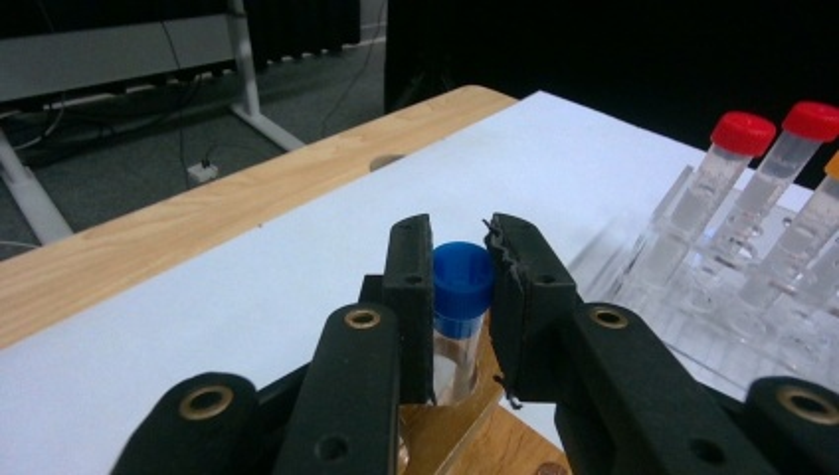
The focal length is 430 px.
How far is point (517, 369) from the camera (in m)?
0.077
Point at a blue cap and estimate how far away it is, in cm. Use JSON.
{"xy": [464, 276], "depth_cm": 8.8}
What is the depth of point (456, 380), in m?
0.102
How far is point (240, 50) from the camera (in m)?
1.466
